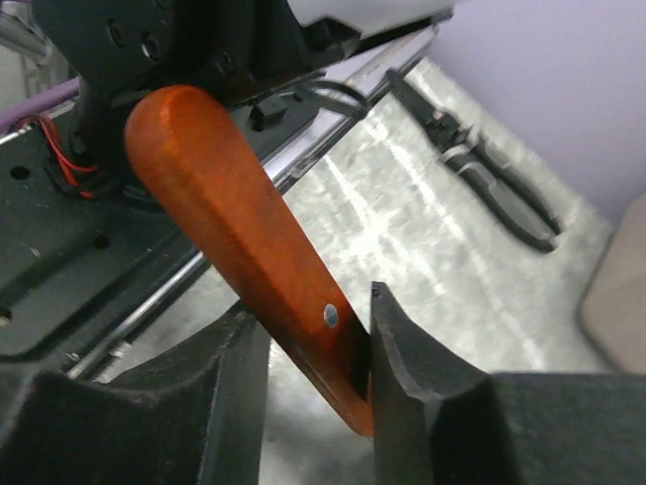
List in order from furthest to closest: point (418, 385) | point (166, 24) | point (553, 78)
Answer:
1. point (553, 78)
2. point (166, 24)
3. point (418, 385)

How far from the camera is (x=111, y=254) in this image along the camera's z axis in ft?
0.560

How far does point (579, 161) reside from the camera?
386mm

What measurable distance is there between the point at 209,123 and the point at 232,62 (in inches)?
0.63

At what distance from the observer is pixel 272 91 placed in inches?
4.05

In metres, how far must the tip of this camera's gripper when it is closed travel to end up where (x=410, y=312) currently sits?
0.098

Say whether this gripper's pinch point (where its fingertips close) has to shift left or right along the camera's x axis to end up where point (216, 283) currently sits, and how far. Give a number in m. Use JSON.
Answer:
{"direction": "left", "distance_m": 0.046}

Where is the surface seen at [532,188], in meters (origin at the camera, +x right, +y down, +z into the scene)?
(0.159, -0.041, 0.327)

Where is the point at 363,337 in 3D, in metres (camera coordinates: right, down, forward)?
(0.013, 0.029, 0.133)

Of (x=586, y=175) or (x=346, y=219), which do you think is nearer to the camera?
(x=346, y=219)

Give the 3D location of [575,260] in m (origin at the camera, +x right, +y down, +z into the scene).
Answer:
(0.192, 0.013, 0.324)

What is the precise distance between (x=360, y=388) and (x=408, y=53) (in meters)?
0.307

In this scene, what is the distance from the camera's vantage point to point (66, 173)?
174 millimetres

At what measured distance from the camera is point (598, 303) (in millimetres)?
274

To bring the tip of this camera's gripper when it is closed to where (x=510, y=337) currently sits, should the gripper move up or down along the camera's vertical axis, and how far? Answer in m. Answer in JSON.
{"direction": "down", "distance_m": 0.039}

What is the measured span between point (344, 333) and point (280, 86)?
6.8 centimetres

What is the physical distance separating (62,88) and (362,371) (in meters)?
0.171

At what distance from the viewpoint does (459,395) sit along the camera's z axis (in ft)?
0.133

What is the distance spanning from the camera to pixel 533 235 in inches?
11.96

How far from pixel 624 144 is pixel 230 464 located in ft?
1.333

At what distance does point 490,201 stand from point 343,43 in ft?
0.807

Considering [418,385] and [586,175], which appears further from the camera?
[586,175]

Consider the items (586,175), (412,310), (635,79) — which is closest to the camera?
(412,310)

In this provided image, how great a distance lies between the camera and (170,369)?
78 mm

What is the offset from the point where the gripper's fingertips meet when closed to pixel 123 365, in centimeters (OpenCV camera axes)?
(-7.3, 2.8, 1.6)

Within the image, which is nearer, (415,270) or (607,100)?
(415,270)

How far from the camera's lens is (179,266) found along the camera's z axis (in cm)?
18.8
